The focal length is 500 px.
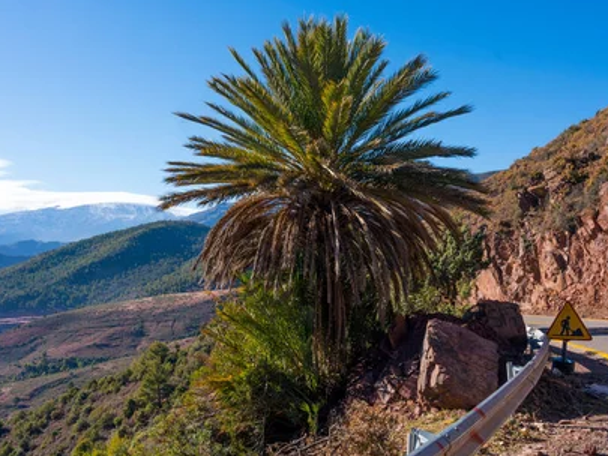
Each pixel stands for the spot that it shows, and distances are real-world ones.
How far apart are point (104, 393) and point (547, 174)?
51918 mm

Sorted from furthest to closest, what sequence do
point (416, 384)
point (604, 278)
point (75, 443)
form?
point (75, 443) → point (604, 278) → point (416, 384)

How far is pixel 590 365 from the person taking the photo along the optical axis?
8634 millimetres

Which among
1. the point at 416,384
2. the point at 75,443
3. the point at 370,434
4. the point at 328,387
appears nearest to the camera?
the point at 370,434

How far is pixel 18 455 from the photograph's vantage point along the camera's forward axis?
173ft

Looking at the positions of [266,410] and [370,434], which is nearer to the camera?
[370,434]

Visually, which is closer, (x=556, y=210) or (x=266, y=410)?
(x=266, y=410)

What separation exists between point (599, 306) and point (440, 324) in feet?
54.2

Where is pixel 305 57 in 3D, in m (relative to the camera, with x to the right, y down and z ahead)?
(0.03, -2.60, 7.64)

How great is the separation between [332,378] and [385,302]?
1.69 m

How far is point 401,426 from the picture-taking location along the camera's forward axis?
5.79 metres

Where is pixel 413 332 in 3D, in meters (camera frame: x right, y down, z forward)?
(1.61, 1.53, 7.24)

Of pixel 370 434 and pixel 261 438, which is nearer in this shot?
pixel 370 434

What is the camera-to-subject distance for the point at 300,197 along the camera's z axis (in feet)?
23.1

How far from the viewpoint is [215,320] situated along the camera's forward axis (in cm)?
856

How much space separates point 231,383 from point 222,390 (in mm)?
186

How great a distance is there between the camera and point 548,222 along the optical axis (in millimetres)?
22907

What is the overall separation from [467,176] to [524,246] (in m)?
18.4

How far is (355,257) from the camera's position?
7.10 metres

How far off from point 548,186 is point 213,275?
21714 mm

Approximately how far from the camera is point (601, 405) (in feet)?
19.2

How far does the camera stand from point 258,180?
23.8 feet

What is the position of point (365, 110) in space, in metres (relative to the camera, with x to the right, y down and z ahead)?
(0.96, -1.83, 7.70)
